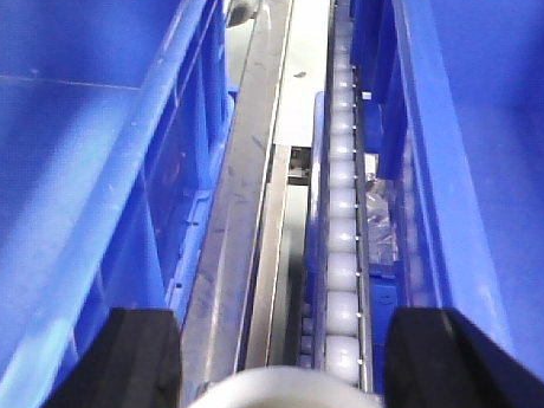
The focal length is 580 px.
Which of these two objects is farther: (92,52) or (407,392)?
(92,52)

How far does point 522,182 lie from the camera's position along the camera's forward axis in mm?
479

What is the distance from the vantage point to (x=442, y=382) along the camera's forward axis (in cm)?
9.0

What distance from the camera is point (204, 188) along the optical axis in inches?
19.34

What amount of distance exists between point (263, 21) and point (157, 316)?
1.849 feet

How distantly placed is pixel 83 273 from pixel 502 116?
0.45m

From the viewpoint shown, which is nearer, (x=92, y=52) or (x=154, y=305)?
(x=154, y=305)

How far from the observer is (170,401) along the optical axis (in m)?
0.10

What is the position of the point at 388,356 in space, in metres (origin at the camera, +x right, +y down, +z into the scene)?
(0.022, 0.028, 0.109)

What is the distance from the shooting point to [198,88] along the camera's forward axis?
1.345ft

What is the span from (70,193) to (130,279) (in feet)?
0.67

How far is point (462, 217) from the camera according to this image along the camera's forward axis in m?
0.21

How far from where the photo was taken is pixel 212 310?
0.37m

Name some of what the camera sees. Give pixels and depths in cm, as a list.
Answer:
- roller track (342, 233): 46.2 cm

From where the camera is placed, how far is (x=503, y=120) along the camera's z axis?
53.3 cm

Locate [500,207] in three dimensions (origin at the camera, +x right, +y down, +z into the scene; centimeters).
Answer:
(18.1, 0.3, 46.1)

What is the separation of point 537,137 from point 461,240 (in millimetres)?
366

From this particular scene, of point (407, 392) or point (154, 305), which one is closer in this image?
point (407, 392)
